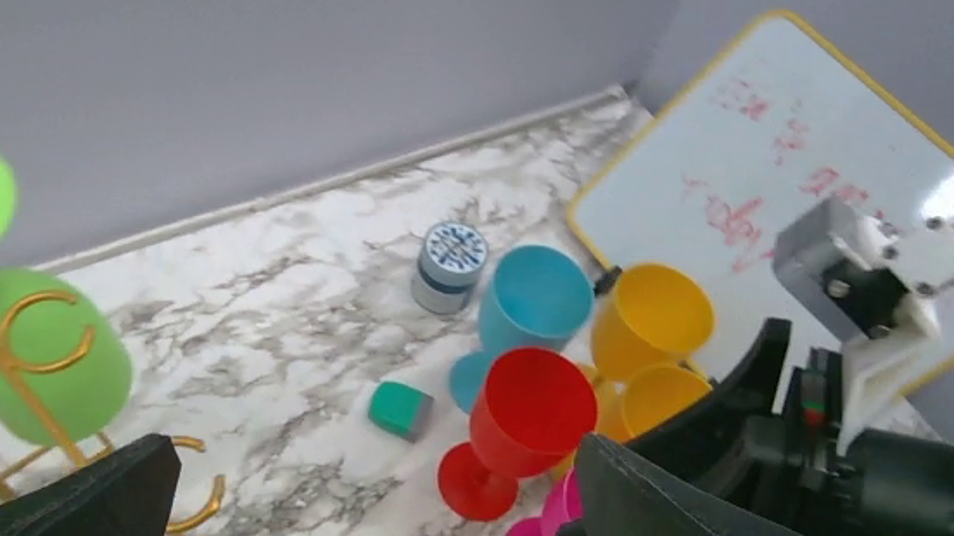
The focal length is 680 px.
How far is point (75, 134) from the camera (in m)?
0.556
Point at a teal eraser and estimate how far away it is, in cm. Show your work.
Position in the image: (398, 412)
Opposite edges: (374, 396), (428, 423)
Apparent size = √((428 − 374)² + (423 − 396)²) = 60 px
True size ≈ 5.5 cm
Depth = focal length × true size ÷ apparent size = 680 × 5.5 ÷ 60 = 62.3 cm
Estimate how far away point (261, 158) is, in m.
0.692
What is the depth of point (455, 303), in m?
0.679
